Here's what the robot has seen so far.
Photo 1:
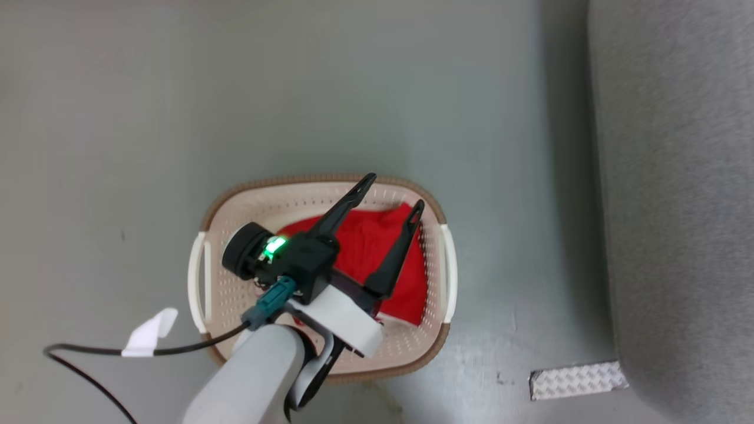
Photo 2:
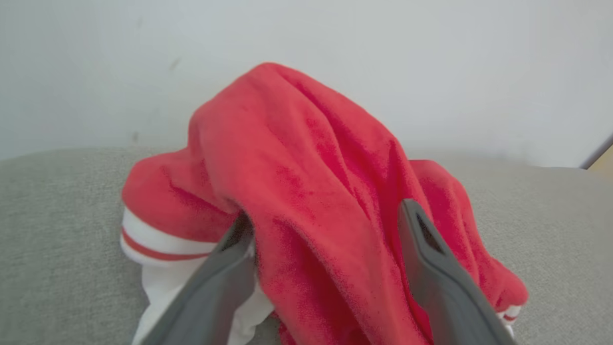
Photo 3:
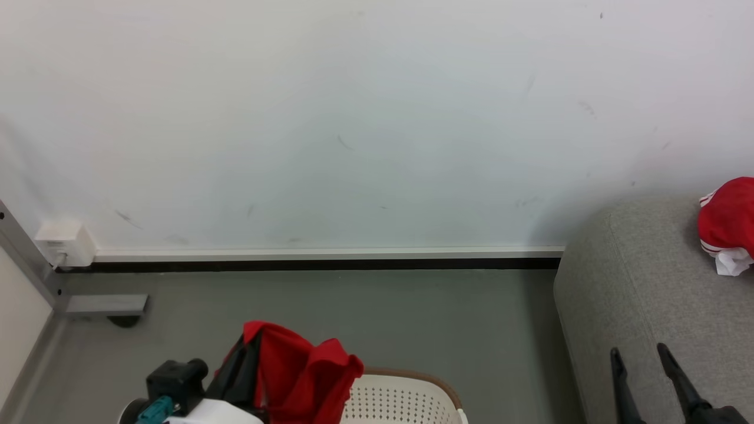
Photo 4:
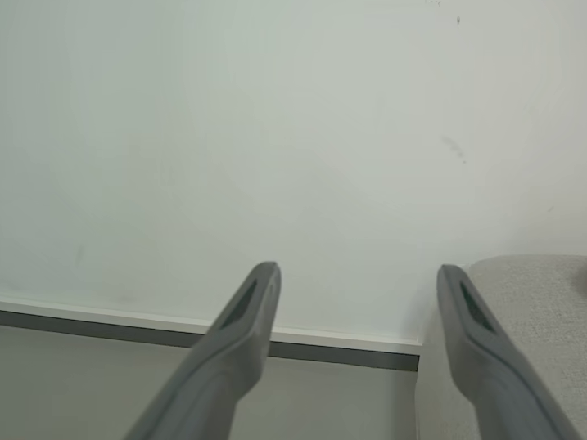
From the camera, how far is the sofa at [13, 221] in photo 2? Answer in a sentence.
The distance from the camera to the sofa at [13, 221] in photo 2 comes out to 174 millimeters.

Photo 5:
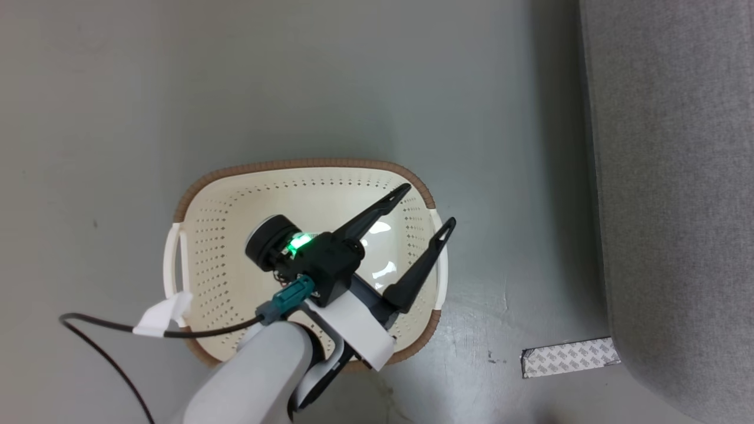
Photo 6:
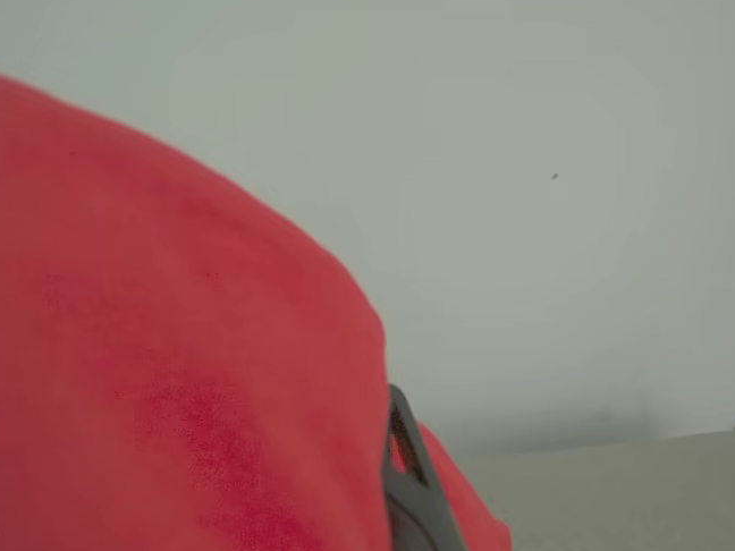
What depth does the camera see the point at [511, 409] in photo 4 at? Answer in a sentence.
The distance from the camera to the point at [511, 409] in photo 4 comes out to 59 millimeters.

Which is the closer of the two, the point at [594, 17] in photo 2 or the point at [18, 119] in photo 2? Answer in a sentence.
Depth-wise, of the point at [594, 17] in photo 2 and the point at [18, 119] in photo 2, the nearer is the point at [18, 119] in photo 2.

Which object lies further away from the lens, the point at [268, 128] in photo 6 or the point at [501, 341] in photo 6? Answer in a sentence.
Of the pair the point at [268, 128] in photo 6 and the point at [501, 341] in photo 6, the one farther out is the point at [501, 341] in photo 6.

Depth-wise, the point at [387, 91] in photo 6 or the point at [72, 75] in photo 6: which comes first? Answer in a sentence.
Looking at the point at [387, 91] in photo 6 and the point at [72, 75] in photo 6, what sits nearer the lens is the point at [72, 75] in photo 6.

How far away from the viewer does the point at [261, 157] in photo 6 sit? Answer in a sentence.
The z-distance from the camera to the point at [261, 157] in photo 6 is 304 millimeters.

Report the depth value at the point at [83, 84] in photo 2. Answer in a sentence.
Seen from the camera, the point at [83, 84] in photo 2 lies at a depth of 309 millimeters.

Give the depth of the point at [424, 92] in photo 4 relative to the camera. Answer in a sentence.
The point at [424, 92] in photo 4 appears at a camera distance of 532 millimeters.

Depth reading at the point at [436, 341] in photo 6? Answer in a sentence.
The depth at the point at [436, 341] in photo 6 is 418 millimeters.

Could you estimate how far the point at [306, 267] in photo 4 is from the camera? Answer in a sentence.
Relative to the camera, the point at [306, 267] in photo 4 sits at a depth of 686 millimeters.

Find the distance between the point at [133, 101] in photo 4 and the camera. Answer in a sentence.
In camera coordinates, the point at [133, 101] in photo 4 has a depth of 641 millimeters.

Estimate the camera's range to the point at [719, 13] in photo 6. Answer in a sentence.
Looking through the camera, the point at [719, 13] in photo 6 is about 376 millimeters away.

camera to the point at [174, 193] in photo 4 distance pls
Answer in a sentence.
The distance from the camera to the point at [174, 193] in photo 4 is 687 millimeters.

